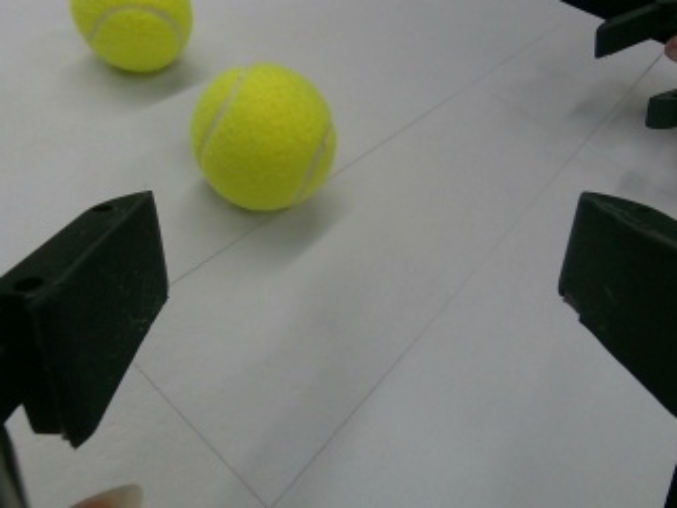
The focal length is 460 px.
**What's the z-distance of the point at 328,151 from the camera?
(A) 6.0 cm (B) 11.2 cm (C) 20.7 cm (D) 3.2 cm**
(C)

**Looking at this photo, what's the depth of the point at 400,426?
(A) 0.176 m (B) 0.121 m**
(A)

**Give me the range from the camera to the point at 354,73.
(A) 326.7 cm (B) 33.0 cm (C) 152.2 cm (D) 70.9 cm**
(B)

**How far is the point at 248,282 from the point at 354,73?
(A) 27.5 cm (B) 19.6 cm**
(B)

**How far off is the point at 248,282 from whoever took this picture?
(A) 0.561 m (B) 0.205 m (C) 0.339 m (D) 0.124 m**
(B)

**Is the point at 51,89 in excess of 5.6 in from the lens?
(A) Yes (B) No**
(A)

